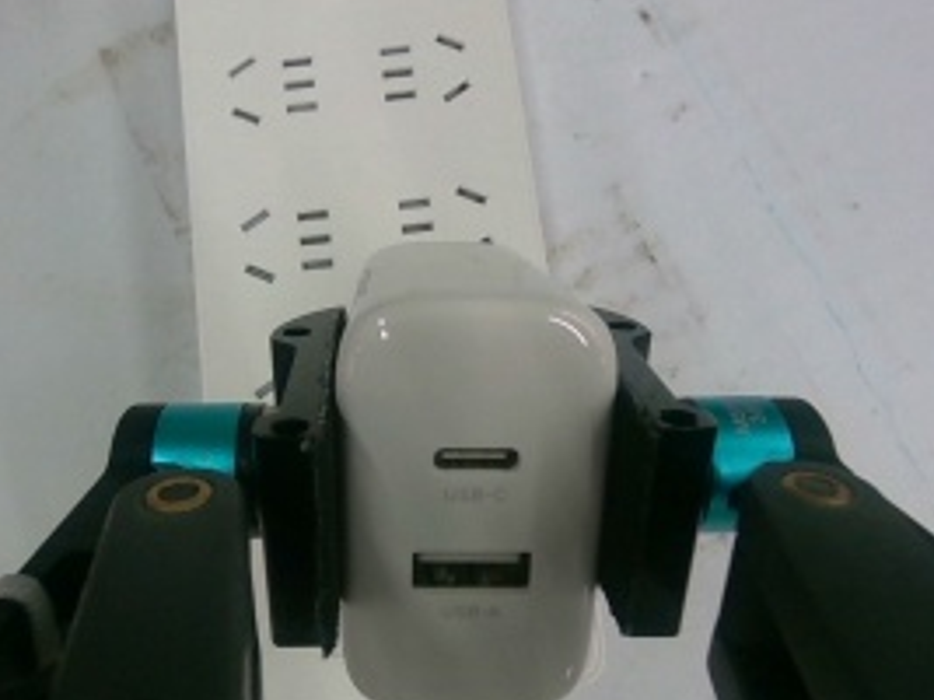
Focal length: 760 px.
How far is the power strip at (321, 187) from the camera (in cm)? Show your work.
Physical size ≈ 8.3 cm
Opposite edges: (191, 197), (533, 171)
Apparent size = √((533 - 191)² + (197 - 171)²) = 343 px
Distance from the camera = focal length · physical size / apparent size = 760 · 8.3 / 343 = 18.4 cm
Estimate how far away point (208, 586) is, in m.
0.06
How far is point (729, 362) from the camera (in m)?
0.21
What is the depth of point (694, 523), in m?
0.09
